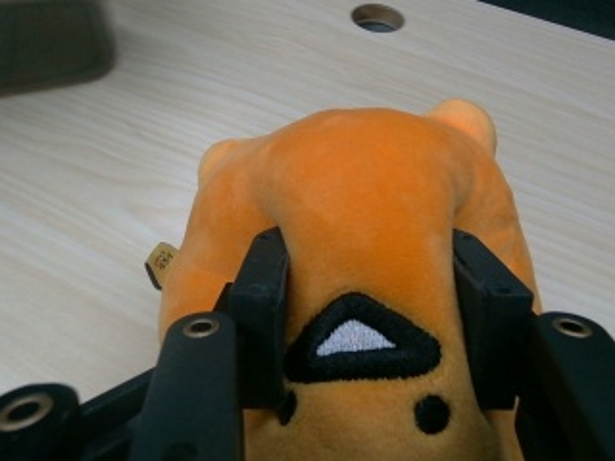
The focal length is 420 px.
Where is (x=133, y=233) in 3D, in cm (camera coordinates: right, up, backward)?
(-9.8, -0.2, -24.0)

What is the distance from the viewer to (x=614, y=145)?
29.4 centimetres

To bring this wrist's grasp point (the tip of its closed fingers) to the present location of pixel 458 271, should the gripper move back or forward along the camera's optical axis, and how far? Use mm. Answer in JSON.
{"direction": "back", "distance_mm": 30}

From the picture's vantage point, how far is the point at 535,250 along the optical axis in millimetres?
241

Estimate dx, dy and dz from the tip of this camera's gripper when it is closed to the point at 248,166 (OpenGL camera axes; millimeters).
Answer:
(-29, 24, -1)

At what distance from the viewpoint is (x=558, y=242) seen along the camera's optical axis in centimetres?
24.5

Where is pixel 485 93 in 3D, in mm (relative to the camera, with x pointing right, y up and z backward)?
(140, 108, -322)

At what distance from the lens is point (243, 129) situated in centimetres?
28.9

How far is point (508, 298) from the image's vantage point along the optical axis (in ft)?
0.233

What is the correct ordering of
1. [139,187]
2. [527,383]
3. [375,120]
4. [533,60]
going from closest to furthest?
[527,383], [375,120], [139,187], [533,60]

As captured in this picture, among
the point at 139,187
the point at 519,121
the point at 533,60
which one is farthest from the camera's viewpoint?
the point at 533,60

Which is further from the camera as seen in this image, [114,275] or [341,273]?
[114,275]

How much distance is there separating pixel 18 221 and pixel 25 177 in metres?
0.033

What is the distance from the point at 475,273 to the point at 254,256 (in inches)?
1.71

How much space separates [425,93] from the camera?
1.042ft

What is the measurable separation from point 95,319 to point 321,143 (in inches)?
6.88

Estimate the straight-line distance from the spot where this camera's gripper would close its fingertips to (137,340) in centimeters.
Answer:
14.3

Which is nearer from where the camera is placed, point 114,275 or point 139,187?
point 114,275

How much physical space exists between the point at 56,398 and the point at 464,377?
0.215 feet

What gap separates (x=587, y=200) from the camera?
10.39 inches

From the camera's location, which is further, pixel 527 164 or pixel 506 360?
pixel 527 164

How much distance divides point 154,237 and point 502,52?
0.322 m

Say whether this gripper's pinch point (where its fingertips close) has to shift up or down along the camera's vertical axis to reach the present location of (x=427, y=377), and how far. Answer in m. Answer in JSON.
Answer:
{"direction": "down", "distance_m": 0.020}

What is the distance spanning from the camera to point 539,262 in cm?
23.7

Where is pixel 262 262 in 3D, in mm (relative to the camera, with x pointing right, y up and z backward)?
(-9, -6, -84)

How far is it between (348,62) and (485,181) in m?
0.254

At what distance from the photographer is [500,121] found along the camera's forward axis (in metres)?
0.303
